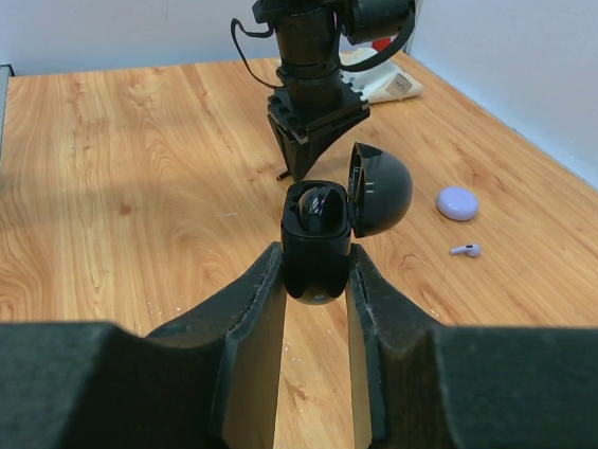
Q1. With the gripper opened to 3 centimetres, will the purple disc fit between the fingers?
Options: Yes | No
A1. No

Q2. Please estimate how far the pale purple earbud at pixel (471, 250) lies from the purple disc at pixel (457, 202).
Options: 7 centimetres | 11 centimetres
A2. 7 centimetres

